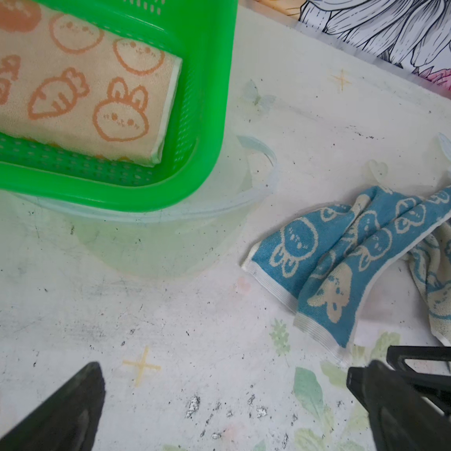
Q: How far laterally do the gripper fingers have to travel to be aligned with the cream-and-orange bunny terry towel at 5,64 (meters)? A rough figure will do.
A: 0.20 m left.
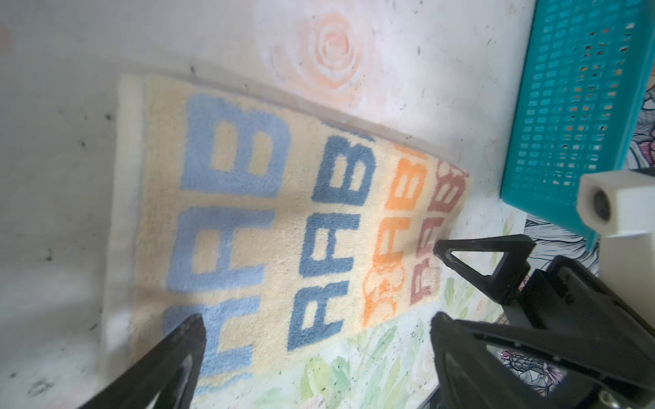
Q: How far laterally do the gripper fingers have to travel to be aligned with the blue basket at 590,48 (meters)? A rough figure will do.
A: 0.31 m right.
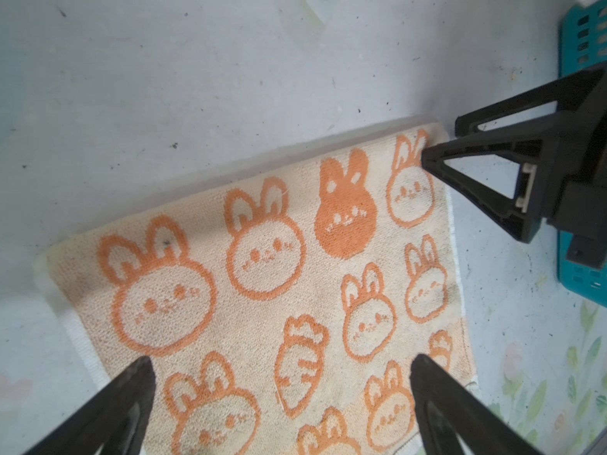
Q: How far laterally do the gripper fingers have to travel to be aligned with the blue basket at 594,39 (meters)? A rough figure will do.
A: 0.29 m right.
